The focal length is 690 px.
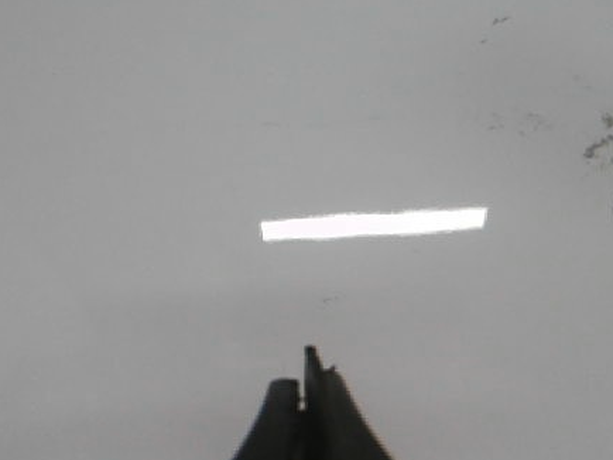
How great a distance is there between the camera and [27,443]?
36.9 centimetres

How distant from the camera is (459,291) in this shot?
14.39 inches

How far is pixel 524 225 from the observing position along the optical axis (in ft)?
1.213

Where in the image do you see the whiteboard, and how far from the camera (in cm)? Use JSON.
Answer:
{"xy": [62, 102], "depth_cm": 38.9}

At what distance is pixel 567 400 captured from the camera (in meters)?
0.356

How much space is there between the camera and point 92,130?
386mm

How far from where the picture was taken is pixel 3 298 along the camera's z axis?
0.382m

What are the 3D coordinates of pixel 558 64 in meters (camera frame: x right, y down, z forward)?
(0.137, -0.090, 0.383)

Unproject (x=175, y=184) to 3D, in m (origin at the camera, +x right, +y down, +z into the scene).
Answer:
(-0.071, -0.025, 0.380)

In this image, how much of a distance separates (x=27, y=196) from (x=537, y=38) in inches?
11.53

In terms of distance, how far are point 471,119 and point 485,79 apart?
2.3cm

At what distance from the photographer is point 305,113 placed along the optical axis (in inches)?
15.04

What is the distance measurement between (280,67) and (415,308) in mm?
151

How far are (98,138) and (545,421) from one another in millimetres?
280

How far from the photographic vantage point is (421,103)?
381 millimetres
